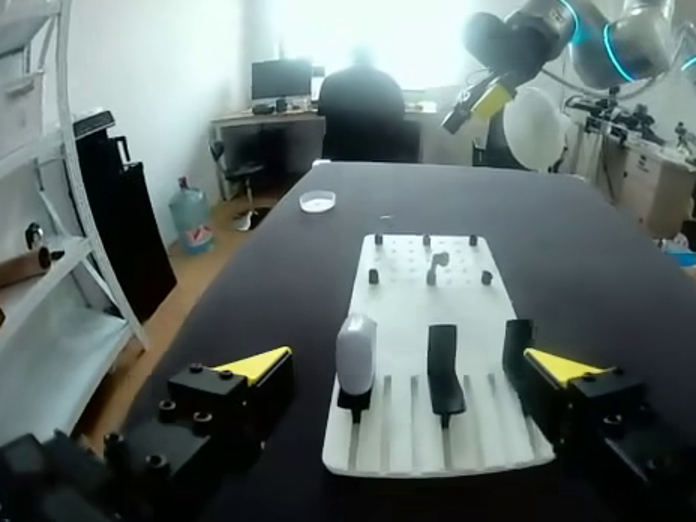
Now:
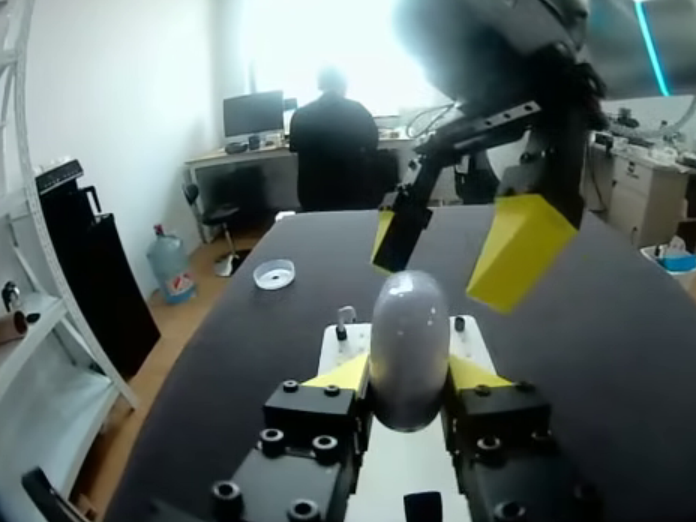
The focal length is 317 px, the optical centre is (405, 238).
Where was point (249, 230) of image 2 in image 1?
[269, 189]
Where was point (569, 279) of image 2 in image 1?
[566, 227]
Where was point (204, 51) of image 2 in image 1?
[236, 16]
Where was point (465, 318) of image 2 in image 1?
[478, 238]
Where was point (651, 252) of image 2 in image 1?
[654, 243]
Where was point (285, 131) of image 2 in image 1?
[313, 96]
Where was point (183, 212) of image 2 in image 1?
[207, 168]
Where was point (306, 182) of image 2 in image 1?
[333, 144]
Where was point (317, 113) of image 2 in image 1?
[348, 78]
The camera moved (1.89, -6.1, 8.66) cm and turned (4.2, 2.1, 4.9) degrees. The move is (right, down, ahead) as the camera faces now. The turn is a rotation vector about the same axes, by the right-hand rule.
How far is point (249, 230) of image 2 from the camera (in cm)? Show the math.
Match in image 1: (269, 189)
Lens distortion: too large to triangulate
Estimated depth ≈ 246.3 cm
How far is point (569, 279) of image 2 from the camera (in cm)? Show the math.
Match in image 1: (566, 227)
Lens distortion: too large to triangulate
Estimated depth ≈ 38.8 cm
